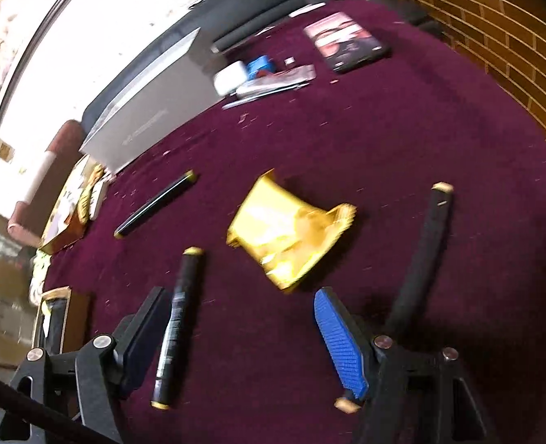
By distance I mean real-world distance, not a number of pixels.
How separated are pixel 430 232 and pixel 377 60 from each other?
22.2 cm

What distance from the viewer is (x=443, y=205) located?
0.133 m

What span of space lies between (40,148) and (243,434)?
8.334 feet

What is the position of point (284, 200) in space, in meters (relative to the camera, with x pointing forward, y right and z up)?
(0.170, 0.008, 0.014)

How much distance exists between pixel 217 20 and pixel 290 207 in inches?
51.61

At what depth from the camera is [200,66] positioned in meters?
0.302

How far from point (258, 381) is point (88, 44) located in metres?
1.898

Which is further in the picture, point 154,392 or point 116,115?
point 116,115

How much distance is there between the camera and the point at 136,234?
0.299 metres

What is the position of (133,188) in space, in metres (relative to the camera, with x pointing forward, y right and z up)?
(0.367, -0.228, 0.057)

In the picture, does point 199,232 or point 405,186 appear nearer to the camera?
point 405,186

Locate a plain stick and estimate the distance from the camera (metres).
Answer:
(420, 261), 0.126 metres

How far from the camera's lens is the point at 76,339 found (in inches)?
9.56

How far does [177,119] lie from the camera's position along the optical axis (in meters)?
0.363

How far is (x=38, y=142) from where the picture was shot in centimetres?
139.7

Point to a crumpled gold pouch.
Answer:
(287, 228)

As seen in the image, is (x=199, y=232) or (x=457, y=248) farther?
(x=199, y=232)

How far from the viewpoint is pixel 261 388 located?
0.143 meters

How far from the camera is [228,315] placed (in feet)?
0.599
